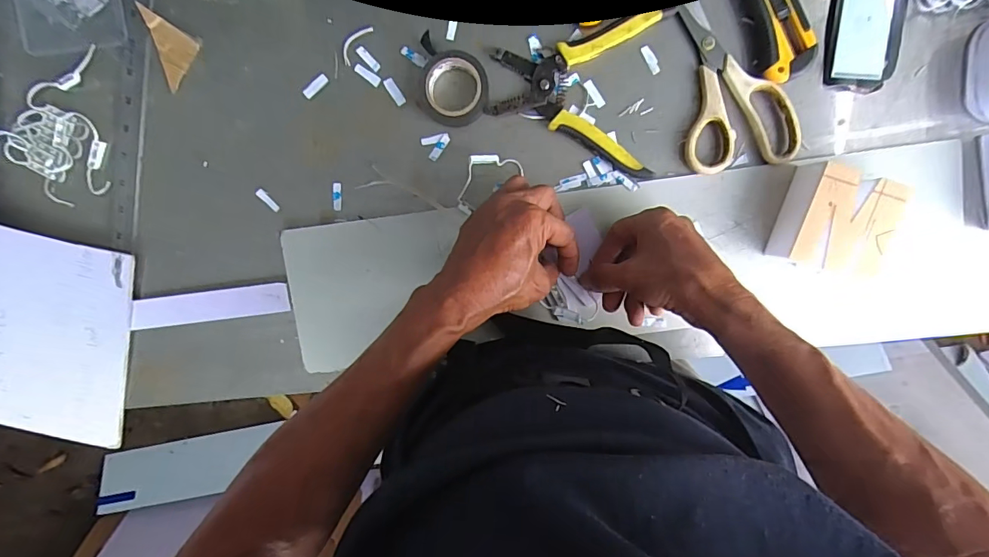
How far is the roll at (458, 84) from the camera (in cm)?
40.8
